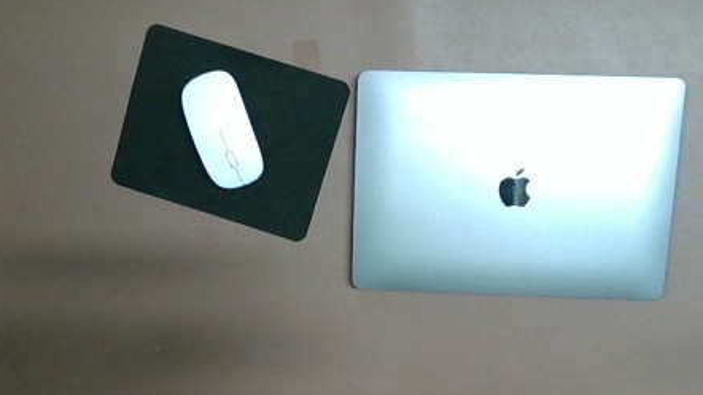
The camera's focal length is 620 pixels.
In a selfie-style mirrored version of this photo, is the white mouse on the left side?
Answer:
no
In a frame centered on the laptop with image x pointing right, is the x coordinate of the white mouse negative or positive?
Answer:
negative
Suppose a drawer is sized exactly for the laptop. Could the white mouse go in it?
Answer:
yes
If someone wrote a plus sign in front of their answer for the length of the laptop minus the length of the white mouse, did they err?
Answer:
no
